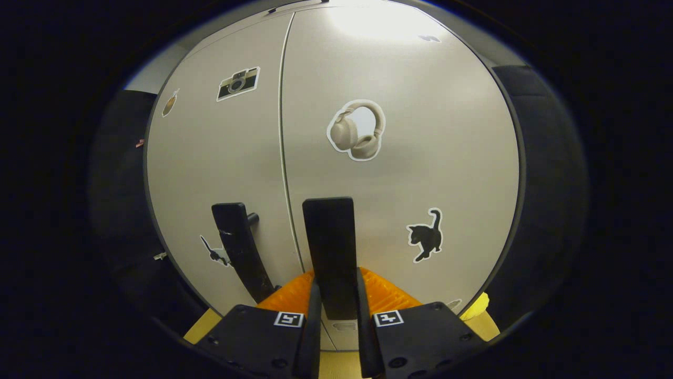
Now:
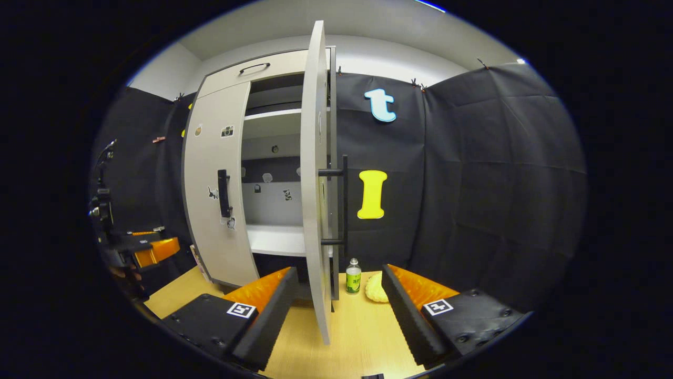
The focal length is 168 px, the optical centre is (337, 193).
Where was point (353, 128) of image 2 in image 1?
hidden
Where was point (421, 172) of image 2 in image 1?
hidden
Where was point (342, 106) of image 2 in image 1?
hidden
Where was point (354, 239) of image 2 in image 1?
hidden
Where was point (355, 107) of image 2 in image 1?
hidden
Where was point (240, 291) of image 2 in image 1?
on the gripper
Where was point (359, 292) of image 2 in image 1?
hidden
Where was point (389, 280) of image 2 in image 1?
on the gripper
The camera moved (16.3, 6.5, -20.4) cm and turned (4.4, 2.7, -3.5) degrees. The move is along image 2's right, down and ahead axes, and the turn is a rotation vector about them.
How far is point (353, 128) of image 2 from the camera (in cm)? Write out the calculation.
In image 1: hidden, so can't triangulate
Estimated depth ≈ 86.2 cm
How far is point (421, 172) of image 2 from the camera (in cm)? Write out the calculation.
In image 1: hidden, so can't triangulate
Estimated depth ≈ 94.5 cm
